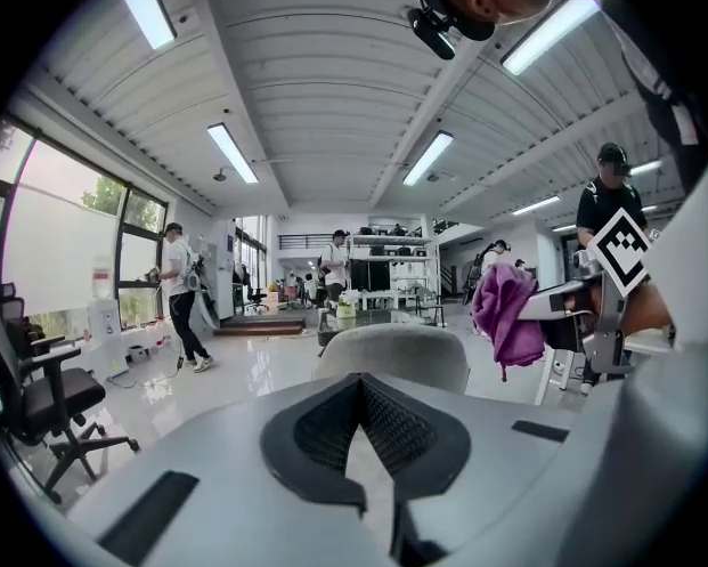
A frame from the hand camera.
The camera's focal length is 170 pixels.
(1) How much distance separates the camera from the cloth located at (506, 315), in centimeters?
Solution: Approximately 17.6 cm.
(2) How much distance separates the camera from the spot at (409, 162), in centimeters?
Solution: Approximately 255.4 cm.
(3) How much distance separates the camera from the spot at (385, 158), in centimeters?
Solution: Approximately 246.9 cm.
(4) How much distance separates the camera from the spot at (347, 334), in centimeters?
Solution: Approximately 31.0 cm.
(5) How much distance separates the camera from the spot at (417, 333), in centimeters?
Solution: Approximately 26.6 cm.
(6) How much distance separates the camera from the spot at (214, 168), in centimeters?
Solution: Approximately 214.3 cm.
